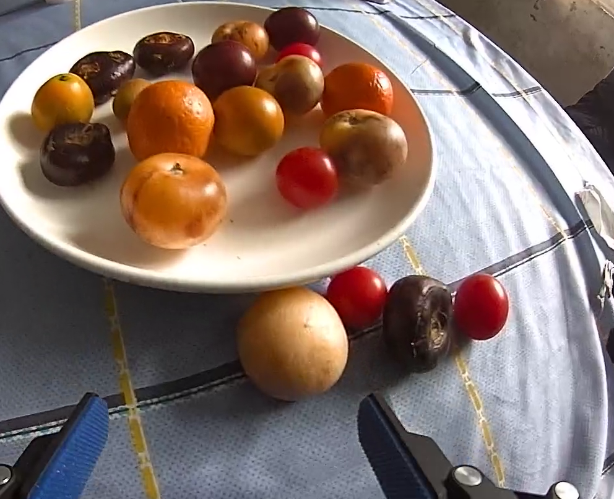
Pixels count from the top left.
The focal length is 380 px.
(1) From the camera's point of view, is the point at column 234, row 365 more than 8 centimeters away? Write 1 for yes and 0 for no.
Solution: 1
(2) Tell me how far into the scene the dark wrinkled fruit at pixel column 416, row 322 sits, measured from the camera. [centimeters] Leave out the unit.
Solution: 15
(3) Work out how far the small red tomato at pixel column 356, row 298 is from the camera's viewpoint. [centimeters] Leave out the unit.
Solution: 16
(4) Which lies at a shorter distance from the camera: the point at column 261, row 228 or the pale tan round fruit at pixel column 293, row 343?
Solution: pale tan round fruit at pixel column 293, row 343
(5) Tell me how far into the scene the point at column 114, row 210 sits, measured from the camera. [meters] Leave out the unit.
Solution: 0.17
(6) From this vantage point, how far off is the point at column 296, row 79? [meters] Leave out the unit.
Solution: 0.20
